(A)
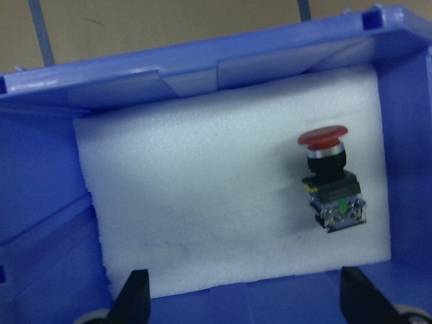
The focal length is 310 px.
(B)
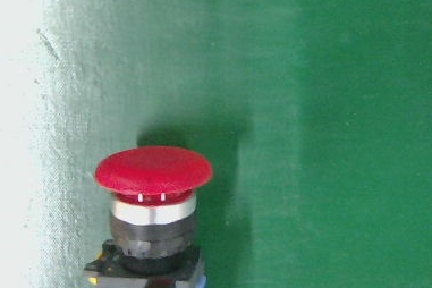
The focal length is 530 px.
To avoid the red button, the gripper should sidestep right.
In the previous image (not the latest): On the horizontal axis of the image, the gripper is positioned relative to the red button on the left.
